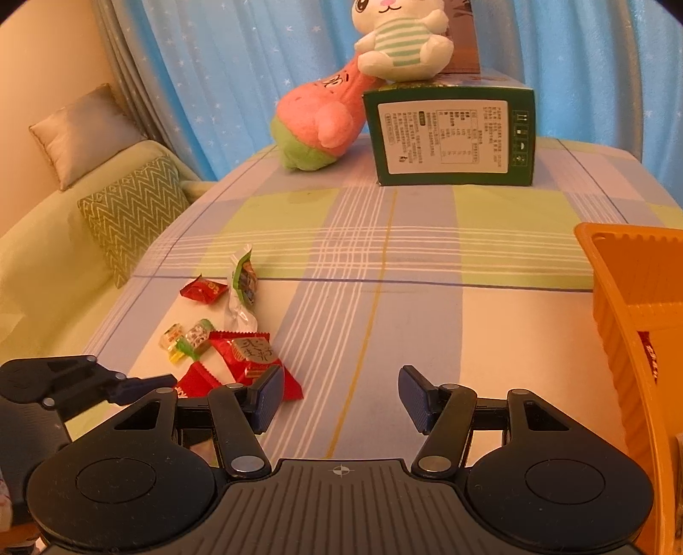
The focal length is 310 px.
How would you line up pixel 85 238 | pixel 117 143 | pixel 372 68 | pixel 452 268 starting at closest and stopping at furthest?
pixel 452 268, pixel 372 68, pixel 85 238, pixel 117 143

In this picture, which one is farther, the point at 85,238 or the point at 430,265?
the point at 85,238

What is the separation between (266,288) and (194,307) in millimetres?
83

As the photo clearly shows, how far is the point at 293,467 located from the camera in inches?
2.22

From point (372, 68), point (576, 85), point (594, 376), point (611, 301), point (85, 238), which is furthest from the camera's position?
point (85, 238)

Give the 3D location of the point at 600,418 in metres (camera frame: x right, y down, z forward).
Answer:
(0.170, 0.080, 0.146)

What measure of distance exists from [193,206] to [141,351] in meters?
0.307

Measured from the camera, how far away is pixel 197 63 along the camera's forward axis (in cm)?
83.4

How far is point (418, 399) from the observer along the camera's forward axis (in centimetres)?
10.2

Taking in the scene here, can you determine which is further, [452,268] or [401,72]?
[401,72]

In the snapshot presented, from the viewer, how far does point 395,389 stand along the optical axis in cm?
20.5

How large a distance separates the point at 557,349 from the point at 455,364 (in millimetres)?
79

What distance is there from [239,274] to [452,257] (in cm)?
19.6

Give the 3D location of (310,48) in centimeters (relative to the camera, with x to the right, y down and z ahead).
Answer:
(-7.2, -60.1, 60.5)

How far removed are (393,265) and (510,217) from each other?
0.479ft

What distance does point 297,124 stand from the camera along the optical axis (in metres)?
0.418

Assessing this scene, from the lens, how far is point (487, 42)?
39.5 cm

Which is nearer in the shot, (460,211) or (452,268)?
(452,268)

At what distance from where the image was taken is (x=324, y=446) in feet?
0.614

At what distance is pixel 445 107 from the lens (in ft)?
0.992

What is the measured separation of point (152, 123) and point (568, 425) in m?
1.586

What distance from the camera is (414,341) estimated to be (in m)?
0.228

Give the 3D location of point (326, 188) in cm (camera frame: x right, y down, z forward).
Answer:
(-1.8, -14.8, 42.3)
